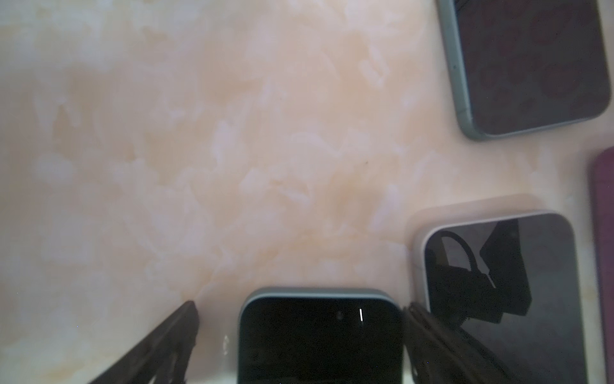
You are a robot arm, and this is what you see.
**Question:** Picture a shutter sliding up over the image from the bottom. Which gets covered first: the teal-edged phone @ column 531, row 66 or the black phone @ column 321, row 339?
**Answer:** the black phone

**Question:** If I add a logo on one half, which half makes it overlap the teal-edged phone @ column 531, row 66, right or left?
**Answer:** right

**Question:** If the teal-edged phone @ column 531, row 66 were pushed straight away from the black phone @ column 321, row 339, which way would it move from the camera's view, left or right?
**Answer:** right

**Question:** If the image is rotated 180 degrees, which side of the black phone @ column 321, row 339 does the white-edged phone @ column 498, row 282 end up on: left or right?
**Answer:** left

